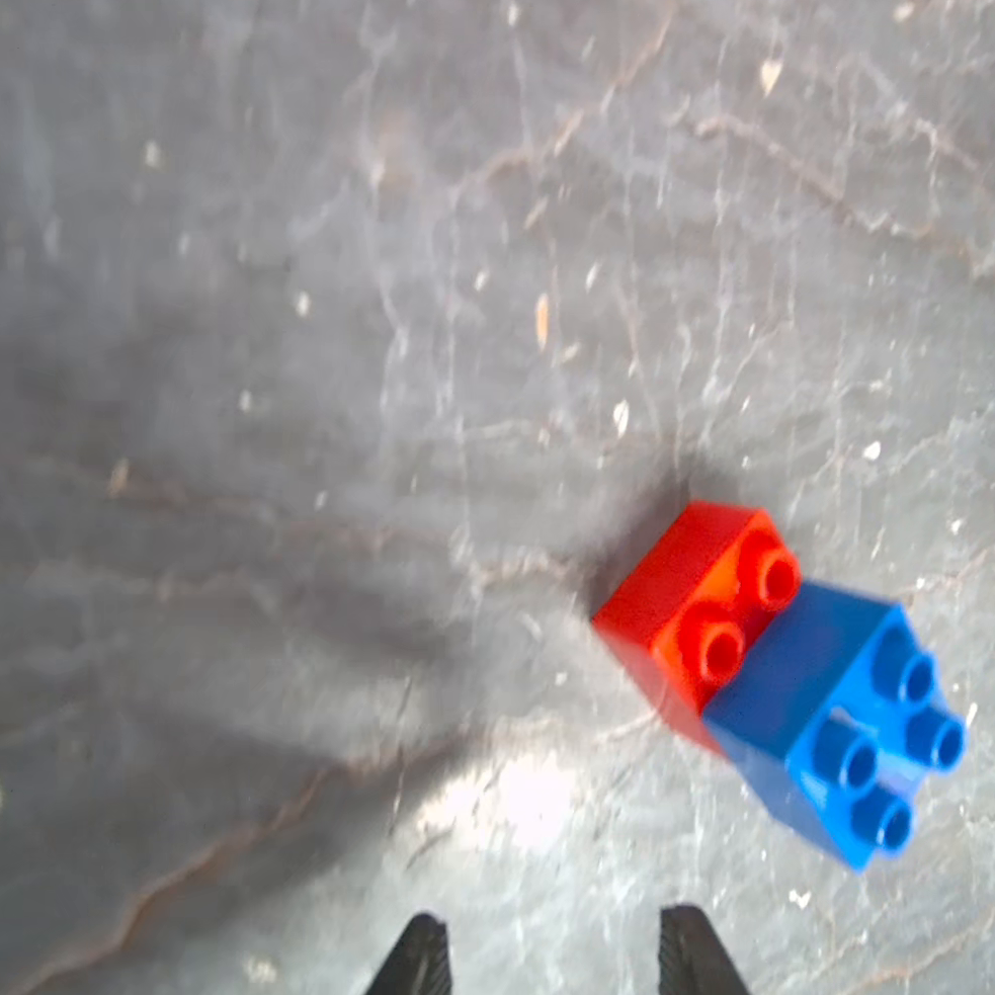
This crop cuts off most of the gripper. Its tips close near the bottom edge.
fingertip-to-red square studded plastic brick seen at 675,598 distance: 2.1 in
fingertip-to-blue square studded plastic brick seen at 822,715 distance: 2.1 in
